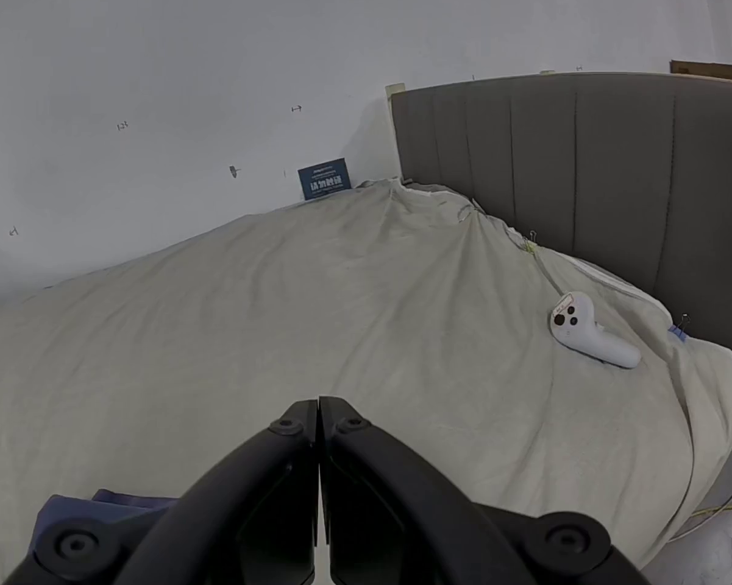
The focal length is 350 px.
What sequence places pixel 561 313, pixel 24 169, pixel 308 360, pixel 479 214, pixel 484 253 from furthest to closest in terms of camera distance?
1. pixel 24 169
2. pixel 479 214
3. pixel 484 253
4. pixel 308 360
5. pixel 561 313

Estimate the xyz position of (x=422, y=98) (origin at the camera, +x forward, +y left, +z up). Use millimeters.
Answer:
(824, -164, 513)

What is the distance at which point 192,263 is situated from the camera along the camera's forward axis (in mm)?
844

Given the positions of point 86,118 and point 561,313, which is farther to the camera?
point 86,118

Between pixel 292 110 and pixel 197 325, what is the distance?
0.838 metres

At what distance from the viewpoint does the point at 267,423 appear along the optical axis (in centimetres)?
38.6

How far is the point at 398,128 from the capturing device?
3.444ft

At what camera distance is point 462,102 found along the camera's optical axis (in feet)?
2.162

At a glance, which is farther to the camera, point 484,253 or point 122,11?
point 122,11

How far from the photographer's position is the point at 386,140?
3.956ft

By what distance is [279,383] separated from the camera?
43.9cm

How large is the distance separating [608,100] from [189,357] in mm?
716

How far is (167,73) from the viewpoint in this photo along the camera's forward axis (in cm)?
85.6

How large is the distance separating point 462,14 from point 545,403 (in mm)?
1422

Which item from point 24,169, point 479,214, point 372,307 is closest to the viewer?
point 372,307

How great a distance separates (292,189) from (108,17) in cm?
94.4

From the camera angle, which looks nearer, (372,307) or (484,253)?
(372,307)

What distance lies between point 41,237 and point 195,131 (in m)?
0.769

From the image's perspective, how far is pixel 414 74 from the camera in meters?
1.119

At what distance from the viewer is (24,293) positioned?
0.973 meters

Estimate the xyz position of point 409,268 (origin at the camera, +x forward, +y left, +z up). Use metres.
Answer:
(0.609, -0.078, 0.042)

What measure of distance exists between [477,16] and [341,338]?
1.403 metres

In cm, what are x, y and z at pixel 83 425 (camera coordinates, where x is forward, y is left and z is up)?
(38.1, 41.2, -21.8)
